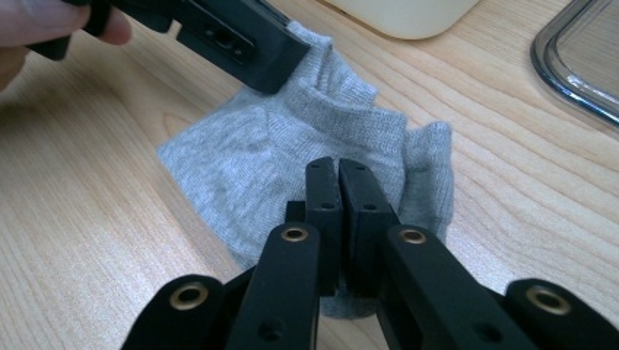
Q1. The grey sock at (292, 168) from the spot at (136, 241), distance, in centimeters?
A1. 6.8 centimeters

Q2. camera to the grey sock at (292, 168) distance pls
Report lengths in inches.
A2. 4.2 inches

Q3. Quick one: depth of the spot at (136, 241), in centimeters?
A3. 12.0 centimeters

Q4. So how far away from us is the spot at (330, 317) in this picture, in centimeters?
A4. 9.0 centimeters

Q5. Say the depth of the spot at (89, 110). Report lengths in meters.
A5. 0.152 meters

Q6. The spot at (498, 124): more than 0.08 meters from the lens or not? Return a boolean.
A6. True

